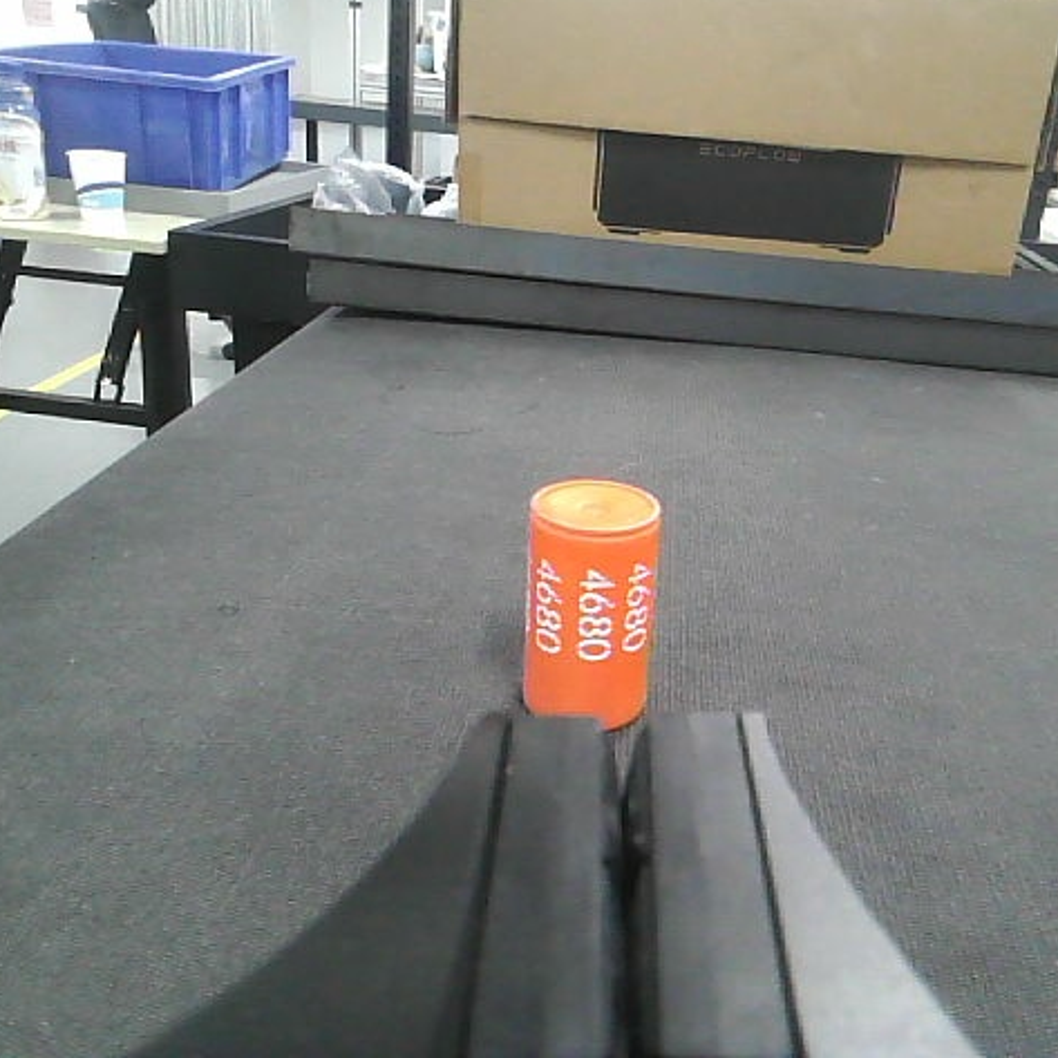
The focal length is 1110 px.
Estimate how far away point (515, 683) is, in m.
0.420
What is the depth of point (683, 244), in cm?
91.2
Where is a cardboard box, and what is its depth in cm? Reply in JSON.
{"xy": [763, 119], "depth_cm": 87.3}
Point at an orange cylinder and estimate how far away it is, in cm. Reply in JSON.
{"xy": [589, 600], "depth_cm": 37.2}
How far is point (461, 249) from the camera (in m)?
0.894
